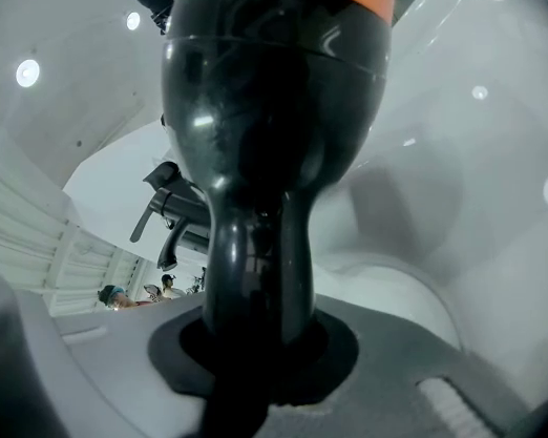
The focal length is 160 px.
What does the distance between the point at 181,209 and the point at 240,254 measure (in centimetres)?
19.7

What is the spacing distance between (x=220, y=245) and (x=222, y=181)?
28 millimetres

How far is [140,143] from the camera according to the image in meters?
2.208

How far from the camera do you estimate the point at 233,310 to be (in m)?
0.064

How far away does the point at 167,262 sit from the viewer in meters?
0.183

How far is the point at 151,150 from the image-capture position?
2222 mm

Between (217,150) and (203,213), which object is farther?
(203,213)

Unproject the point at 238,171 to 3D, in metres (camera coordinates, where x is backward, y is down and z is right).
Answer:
(-0.060, -0.019, -0.014)

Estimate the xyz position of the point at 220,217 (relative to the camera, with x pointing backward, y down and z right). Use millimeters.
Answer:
(-69, 0, -24)

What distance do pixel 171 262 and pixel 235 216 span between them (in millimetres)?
180

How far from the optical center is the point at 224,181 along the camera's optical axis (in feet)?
0.208

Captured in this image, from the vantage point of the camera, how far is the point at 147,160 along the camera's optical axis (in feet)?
6.987

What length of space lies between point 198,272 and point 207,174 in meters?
1.655

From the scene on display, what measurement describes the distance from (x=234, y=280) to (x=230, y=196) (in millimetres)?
37

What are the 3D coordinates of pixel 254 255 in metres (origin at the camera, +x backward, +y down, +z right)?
(-0.067, 0.016, -0.008)

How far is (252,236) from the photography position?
0.068m

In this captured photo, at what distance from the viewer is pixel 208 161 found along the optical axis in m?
0.059

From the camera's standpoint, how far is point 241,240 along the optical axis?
0.221ft
